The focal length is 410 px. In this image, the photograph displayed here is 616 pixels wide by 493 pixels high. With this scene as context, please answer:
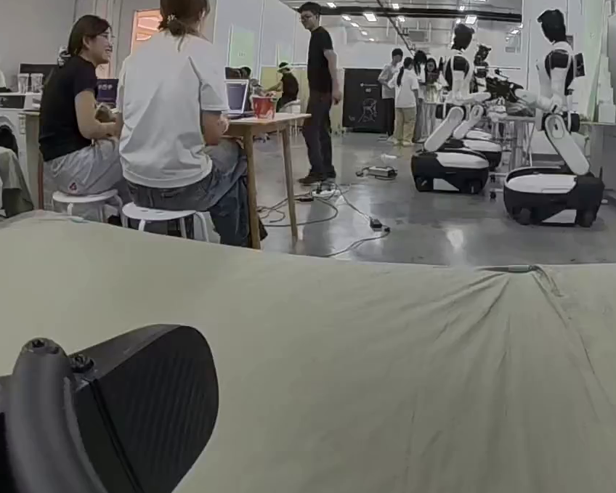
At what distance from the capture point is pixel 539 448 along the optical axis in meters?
0.419

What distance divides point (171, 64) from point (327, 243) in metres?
1.405

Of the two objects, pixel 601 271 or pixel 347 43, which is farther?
pixel 347 43

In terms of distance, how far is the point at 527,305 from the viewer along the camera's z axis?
0.735 metres

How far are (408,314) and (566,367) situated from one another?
0.305 meters

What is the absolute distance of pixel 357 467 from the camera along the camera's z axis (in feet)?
1.473

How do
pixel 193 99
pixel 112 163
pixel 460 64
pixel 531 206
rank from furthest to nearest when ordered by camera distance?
pixel 460 64
pixel 531 206
pixel 112 163
pixel 193 99

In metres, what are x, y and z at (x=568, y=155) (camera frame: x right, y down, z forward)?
(1.762, -0.567, 2.376)

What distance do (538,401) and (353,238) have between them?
2058mm

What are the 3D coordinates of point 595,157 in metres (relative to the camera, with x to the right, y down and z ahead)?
(2.387, -0.652, 2.821)

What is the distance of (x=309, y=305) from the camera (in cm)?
82.5

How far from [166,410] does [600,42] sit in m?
3.651

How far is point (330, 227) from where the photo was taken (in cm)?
272.9

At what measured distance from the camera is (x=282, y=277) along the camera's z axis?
3.120 ft

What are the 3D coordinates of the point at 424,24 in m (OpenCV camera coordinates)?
(1.959, -3.969, 6.448)

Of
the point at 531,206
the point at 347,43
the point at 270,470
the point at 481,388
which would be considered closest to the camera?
the point at 270,470

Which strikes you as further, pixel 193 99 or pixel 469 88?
pixel 469 88

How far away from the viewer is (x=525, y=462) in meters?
0.405

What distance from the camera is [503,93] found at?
92.02 inches

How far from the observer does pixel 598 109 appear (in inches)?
100.98

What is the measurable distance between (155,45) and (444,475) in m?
1.512

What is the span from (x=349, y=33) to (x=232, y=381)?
7707 millimetres

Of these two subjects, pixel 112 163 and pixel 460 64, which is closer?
pixel 112 163
